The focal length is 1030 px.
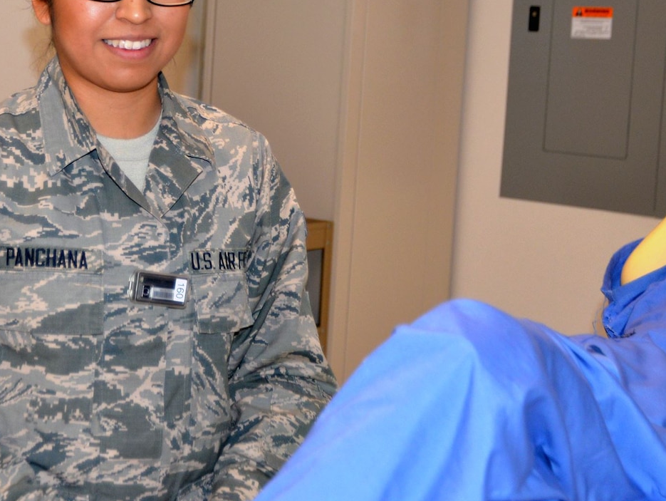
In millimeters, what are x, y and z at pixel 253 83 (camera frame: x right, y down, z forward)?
(-286, -598, 3706)

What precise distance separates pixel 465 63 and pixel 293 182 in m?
0.86

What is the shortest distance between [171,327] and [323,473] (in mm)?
741

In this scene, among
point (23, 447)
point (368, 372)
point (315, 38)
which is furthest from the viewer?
point (315, 38)

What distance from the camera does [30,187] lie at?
1.34 metres

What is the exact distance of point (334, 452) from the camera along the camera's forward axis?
0.69 metres

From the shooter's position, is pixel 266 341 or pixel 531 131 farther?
pixel 531 131

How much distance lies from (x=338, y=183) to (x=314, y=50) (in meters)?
0.46

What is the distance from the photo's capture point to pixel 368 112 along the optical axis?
3.49 m

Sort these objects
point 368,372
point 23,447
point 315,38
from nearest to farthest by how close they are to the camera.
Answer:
1. point 368,372
2. point 23,447
3. point 315,38

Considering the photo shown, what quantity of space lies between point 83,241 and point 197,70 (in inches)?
109

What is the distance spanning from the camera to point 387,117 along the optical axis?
3573 millimetres

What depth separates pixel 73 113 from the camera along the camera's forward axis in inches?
55.0

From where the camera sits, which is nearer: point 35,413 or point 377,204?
point 35,413

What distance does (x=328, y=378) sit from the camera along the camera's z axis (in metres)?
1.50

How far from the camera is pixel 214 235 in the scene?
4.74 feet

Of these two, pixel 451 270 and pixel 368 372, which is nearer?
pixel 368 372

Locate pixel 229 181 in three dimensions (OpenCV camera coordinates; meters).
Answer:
(-0.15, -0.10, 1.49)

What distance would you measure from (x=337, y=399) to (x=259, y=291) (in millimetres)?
779

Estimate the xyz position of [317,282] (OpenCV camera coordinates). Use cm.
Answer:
(-5, 11, 354)

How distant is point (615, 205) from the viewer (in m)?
3.64

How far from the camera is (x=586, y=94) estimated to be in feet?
12.0

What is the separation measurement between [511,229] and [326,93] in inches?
36.9
